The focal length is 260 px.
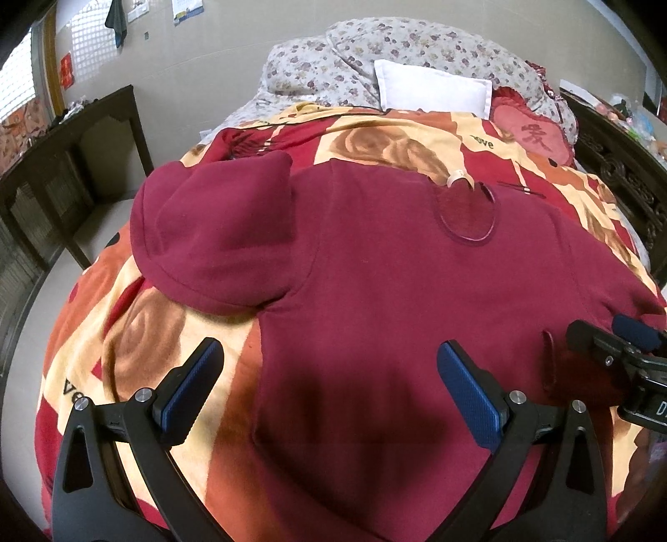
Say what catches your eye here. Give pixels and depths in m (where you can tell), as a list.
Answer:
- dark headboard (617, 159)
- dark red sweatshirt (375, 259): 0.215 m
- dark wooden table (63, 167)

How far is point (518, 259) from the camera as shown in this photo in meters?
0.215

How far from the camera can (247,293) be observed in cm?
17.7

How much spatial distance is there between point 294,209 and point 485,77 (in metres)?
0.945

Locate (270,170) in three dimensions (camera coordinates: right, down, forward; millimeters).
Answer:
(-47, -81, 188)

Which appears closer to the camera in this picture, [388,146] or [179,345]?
[179,345]

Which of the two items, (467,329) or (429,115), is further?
(429,115)

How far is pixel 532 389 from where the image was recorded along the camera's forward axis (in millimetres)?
148

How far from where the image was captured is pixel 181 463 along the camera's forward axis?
4.83 inches

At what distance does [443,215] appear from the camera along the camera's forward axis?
23.6 centimetres

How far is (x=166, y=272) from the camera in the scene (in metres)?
0.166

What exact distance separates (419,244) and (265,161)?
15.1 cm

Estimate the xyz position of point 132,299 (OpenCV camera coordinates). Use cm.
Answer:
(-19.9, 2.8, 20.2)

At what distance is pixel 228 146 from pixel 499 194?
42.5cm

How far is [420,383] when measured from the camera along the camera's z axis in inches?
6.54

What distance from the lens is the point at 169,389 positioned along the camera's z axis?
0.067m

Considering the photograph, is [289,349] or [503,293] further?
[503,293]

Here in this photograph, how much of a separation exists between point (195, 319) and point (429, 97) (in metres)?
0.828
